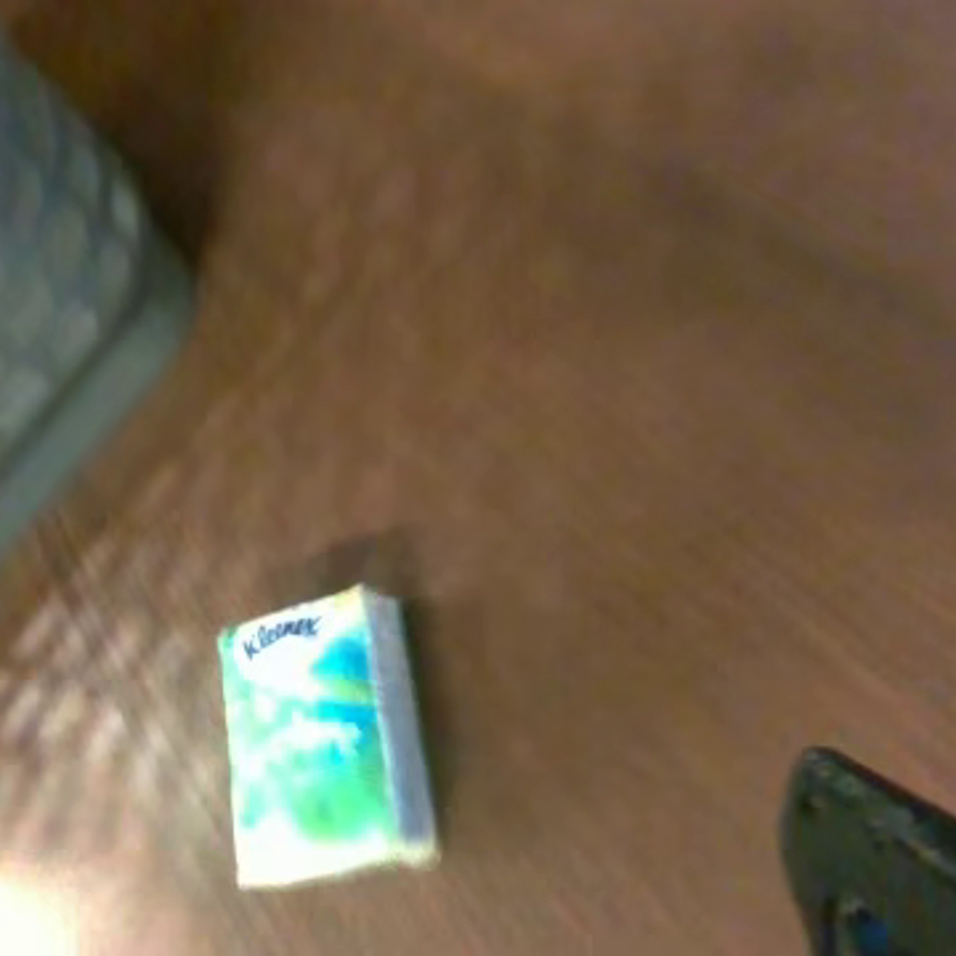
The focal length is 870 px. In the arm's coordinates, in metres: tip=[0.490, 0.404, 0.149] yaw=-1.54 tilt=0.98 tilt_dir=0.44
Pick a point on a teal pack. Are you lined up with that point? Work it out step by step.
Teal pack: pixel (333, 813)
Where the gripper would land if it went straight down: (676, 839)
Error right in the image ≈ -0.081 m
Error up in the image ≈ 0.007 m
Image right, in the arm's axes = (cos(yaw), sin(yaw)) = (cos(-1.54), sin(-1.54)) = (0.031, -1.000)
Image up, in the arm's axes = (-sin(yaw), cos(yaw)) = (1.000, 0.031)
Move = error right * image right + error up * image up = -0.081 * (0.031, -1.000) + 0.007 * (1.000, 0.031) = (0.004, 0.081) m
Target = tip + move = (0.490, 0.404) + (0.004, 0.081) = (0.494, 0.485) m
Length of the move = sqrt(0.004^2 + 0.081^2) = 0.081 m
Lined up (within 0.02 m)? 0.081 >= 0.02, so no
